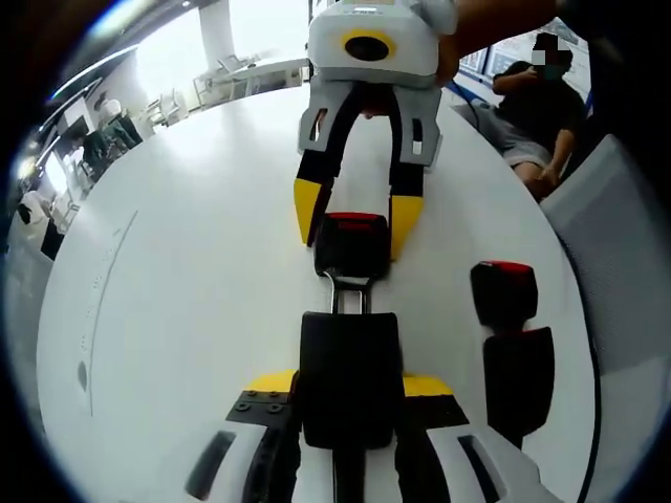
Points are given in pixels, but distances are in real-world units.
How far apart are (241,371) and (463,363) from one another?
14.8 centimetres

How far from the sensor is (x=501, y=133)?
68.2 cm

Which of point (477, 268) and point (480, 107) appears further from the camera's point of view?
point (480, 107)

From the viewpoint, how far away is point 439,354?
0.423 ft

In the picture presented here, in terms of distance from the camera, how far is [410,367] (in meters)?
0.126

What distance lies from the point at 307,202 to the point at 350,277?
5.9 cm

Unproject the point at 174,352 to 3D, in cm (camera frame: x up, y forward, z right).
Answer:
(-6.6, 12.5, -13.4)

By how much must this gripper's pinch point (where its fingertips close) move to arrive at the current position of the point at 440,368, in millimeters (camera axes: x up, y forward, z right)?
(-6, 9, 57)

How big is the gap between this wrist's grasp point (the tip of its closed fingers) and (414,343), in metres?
0.045

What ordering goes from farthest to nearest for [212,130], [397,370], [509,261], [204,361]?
[212,130] → [509,261] → [204,361] → [397,370]

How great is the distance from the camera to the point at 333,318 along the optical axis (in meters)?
0.112

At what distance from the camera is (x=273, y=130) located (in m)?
0.281

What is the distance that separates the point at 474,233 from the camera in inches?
7.02

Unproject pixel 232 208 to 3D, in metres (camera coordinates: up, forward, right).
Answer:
(0.061, 0.195, -0.115)

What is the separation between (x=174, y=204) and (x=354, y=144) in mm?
241

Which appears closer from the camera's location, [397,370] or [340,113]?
[397,370]

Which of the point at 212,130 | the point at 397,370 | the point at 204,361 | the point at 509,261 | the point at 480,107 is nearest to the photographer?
the point at 397,370

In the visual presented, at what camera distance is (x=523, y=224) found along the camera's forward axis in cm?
18.7

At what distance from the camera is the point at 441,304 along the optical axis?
0.146 m

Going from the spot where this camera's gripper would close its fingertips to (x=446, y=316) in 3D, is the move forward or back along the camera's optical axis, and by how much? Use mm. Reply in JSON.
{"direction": "forward", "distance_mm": 26}

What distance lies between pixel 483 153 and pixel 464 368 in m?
0.306

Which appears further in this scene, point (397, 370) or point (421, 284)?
point (421, 284)

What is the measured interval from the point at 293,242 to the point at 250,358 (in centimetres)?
9.4

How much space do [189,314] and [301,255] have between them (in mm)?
105

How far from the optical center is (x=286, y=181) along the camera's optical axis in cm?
21.1

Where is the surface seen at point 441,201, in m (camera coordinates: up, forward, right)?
(0.066, 0.197, 0.094)

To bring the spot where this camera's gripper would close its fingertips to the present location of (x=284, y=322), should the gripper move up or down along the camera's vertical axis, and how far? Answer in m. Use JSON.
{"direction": "up", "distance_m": 0.023}
